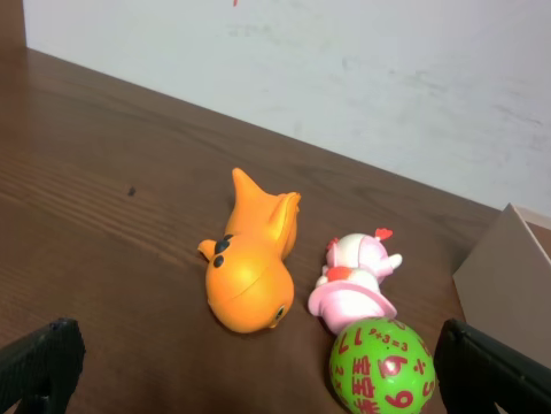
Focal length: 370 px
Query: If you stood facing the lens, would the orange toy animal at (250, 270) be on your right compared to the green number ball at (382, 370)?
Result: yes
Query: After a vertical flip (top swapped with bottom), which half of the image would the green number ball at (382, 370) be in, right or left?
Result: right
